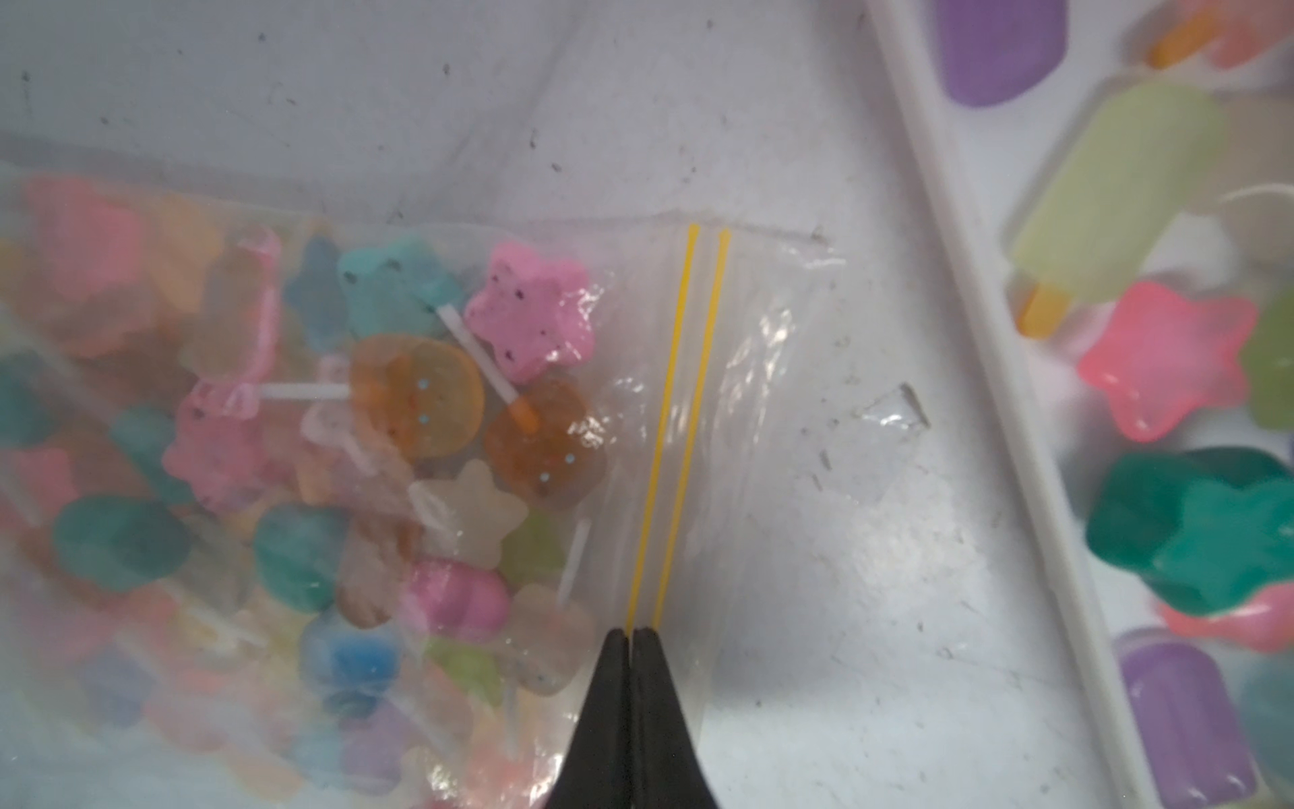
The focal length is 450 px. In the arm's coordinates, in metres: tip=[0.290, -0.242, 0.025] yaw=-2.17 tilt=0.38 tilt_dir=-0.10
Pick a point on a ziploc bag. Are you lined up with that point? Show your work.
Ziploc bag: at (371, 459)
Where the gripper would land: (642, 636)
Gap right in the image ≈ -0.047 m
Gap up in the image ≈ 0.041 m
Image right, in the arm's axes = (cos(yaw), sin(yaw)) = (cos(-2.17), sin(-2.17)) = (-0.564, -0.826)
Image up, in the arm's axes = (-sin(yaw), cos(yaw)) = (0.826, -0.564)
Move = gap right × image right + gap up × image up = -0.047 × (-0.564, -0.826) + 0.041 × (0.826, -0.564) = (0.060, 0.016) m
New position = tip + move = (0.290, -0.242) + (0.060, 0.016) = (0.350, -0.226) m
Length of the move = √(0.060² + 0.016²) = 0.062 m
Lined up (within 0.02 m)? 0.062 ≥ 0.02, so no
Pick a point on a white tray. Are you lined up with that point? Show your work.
White tray: at (986, 153)
Where the gripper would land: (642, 636)
Gap right in the image ≈ 0.055 m
Gap up in the image ≈ 0.087 m
Image right, in the arm's axes = (cos(yaw), sin(yaw)) = (cos(-2.17), sin(-2.17)) = (-0.564, -0.826)
Image up, in the arm's axes = (-sin(yaw), cos(yaw)) = (0.826, -0.564)
Move = gap right × image right + gap up × image up = 0.055 × (-0.564, -0.826) + 0.087 × (0.826, -0.564) = (0.041, -0.094) m
New position = tip + move = (0.290, -0.242) + (0.041, -0.094) = (0.331, -0.336) m
Length of the move = √(0.041² + (-0.094)²) = 0.103 m
Lined up (within 0.02 m)? 0.103 ≥ 0.02, so no
